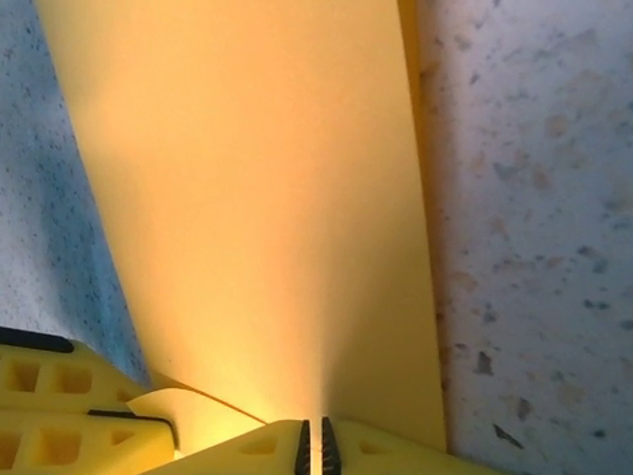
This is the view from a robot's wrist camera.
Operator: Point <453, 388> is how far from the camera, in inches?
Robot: ~2.9 inches
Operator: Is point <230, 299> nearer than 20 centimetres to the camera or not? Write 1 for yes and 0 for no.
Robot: 1
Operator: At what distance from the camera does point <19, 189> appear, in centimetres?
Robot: ~20.9 centimetres
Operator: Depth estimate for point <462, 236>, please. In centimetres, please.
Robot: ~6.8 centimetres
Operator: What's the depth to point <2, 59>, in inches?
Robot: ~7.4 inches
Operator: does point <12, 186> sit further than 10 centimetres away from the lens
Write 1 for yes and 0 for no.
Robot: 1
